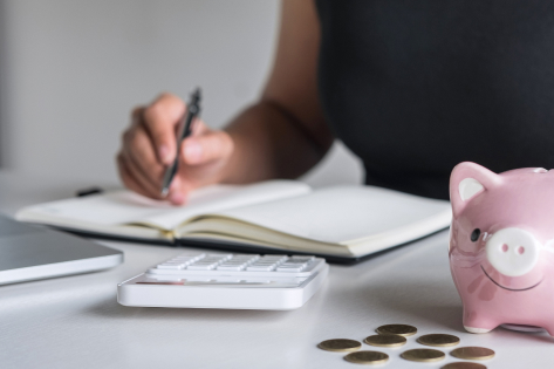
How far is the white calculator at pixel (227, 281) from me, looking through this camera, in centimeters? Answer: 51.0
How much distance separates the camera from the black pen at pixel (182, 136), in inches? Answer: 31.8
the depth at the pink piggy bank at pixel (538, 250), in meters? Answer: 0.460
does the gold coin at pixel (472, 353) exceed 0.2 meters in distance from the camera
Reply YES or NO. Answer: YES
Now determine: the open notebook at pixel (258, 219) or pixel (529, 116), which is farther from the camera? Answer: pixel (529, 116)
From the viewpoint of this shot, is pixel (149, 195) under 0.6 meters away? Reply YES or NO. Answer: NO
